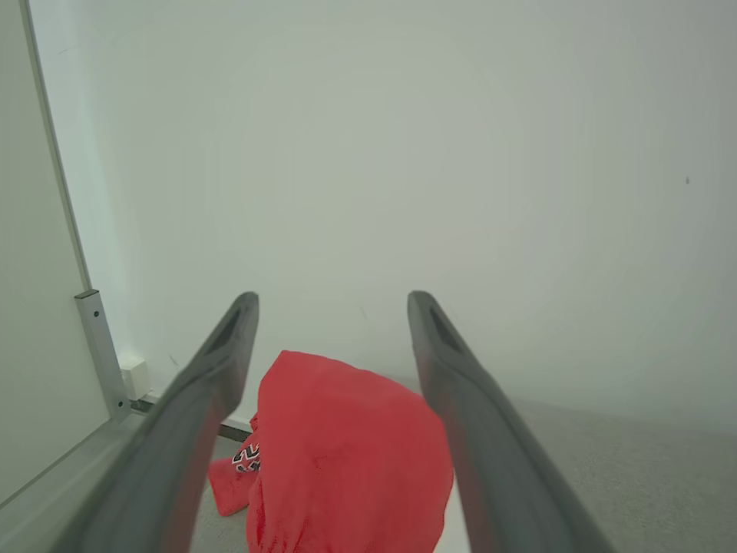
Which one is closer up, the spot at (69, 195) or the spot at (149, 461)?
The closer one is the spot at (149, 461).

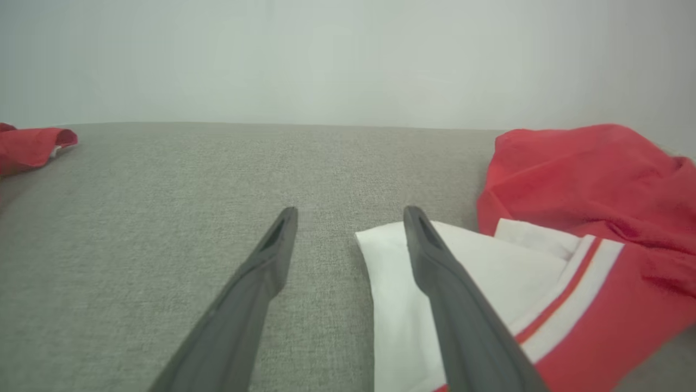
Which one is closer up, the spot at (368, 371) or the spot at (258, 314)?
The closer one is the spot at (258, 314).

